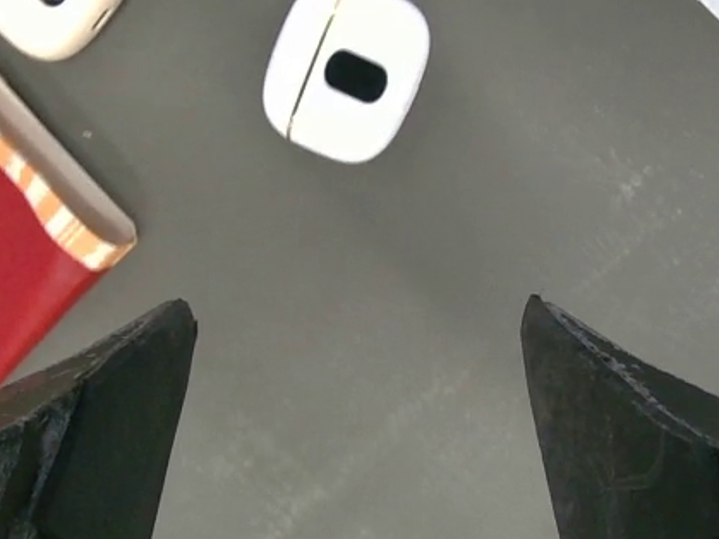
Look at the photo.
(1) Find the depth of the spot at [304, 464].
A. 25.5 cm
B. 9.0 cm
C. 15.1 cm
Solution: A
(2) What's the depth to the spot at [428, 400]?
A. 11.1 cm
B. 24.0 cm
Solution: B
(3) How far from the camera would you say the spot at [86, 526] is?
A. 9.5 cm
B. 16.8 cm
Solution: A
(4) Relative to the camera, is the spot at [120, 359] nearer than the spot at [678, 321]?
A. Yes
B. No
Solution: A
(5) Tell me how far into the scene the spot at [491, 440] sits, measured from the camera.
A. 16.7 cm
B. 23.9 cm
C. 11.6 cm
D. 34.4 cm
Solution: B
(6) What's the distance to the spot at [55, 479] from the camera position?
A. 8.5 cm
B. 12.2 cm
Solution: A
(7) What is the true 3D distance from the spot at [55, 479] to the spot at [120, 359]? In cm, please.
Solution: 2.5 cm
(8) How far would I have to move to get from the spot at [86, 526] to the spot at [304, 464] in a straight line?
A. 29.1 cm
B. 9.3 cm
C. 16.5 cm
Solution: C
